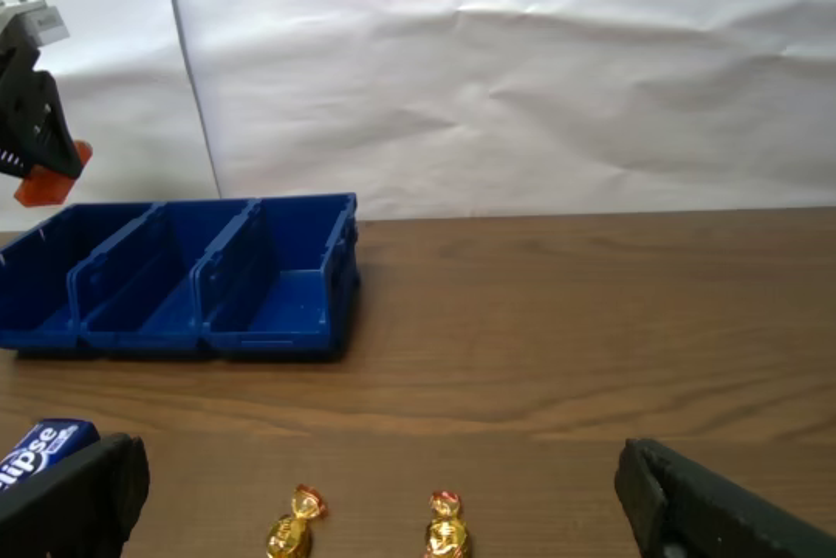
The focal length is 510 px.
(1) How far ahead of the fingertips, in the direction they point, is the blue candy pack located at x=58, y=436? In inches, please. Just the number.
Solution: 6.0
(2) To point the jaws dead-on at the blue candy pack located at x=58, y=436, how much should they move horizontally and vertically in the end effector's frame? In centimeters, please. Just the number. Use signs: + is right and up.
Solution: -20.6, -15.6
